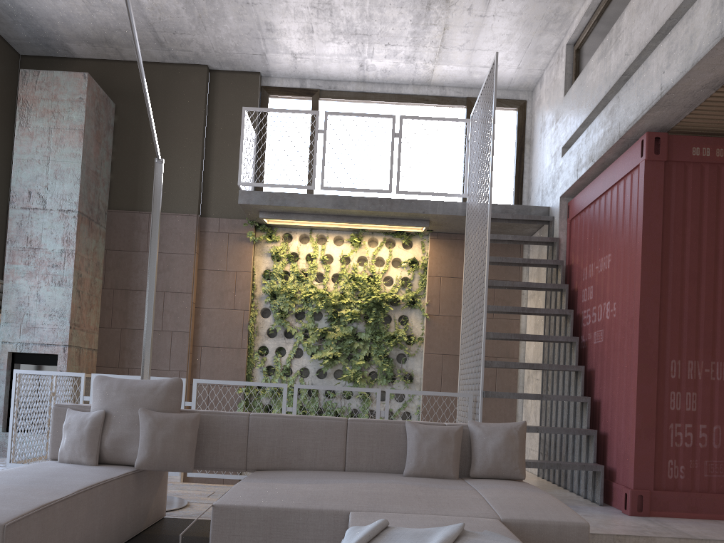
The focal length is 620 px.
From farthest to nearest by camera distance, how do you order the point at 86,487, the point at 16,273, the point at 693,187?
the point at 16,273, the point at 693,187, the point at 86,487

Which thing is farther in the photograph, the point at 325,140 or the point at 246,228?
the point at 246,228

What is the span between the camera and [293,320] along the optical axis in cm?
826

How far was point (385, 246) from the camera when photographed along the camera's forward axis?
8652mm

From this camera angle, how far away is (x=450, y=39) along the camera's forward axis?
7.78m

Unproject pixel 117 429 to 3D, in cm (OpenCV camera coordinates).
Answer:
(-146, 93, 362)

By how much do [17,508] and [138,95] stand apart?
7.14 m

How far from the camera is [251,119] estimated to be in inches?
340

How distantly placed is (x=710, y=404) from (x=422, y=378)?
3705 mm

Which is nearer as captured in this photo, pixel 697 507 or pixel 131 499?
pixel 131 499

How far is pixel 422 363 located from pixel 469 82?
377 centimetres

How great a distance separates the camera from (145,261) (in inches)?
321

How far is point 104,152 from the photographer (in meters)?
8.19

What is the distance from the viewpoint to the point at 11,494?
2.58 meters

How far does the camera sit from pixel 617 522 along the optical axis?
4.40 metres

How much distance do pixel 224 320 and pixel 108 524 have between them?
5099mm

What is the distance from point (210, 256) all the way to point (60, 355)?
221 centimetres

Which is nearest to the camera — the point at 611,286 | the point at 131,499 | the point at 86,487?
the point at 86,487

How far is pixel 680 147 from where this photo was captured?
529cm

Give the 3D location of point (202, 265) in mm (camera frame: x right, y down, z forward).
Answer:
(-2088, -70, 8256)

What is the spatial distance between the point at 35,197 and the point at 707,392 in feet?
23.9

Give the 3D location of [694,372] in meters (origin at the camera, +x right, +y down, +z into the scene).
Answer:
(2.67, 0.81, 4.96)

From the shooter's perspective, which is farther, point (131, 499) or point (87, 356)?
point (87, 356)
